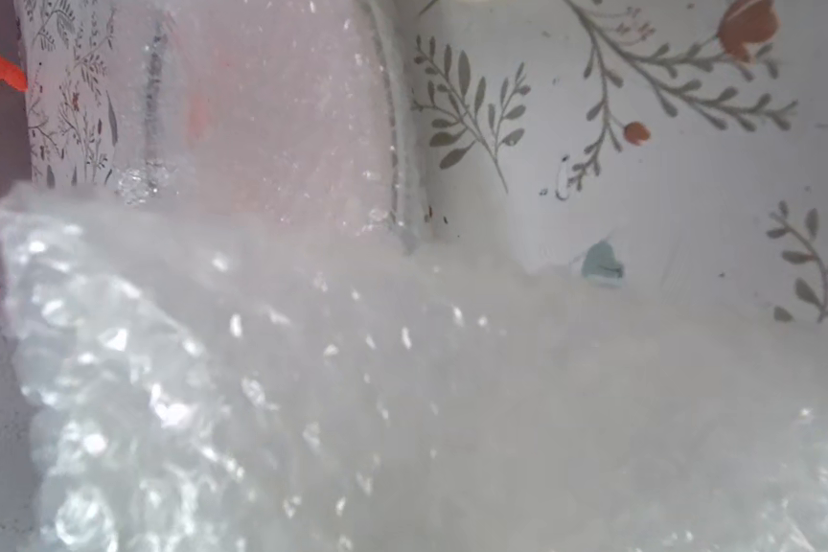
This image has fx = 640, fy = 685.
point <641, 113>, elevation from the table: 0.0 centimeters
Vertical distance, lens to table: 14.9 centimeters
